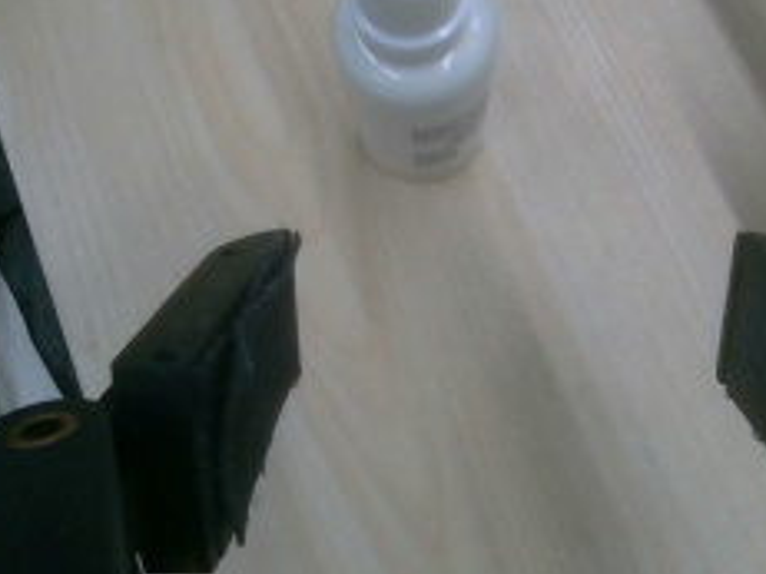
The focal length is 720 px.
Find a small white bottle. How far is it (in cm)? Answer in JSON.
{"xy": [416, 18], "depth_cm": 11.9}
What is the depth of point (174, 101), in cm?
18.1
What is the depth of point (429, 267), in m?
0.172
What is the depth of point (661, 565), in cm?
15.9
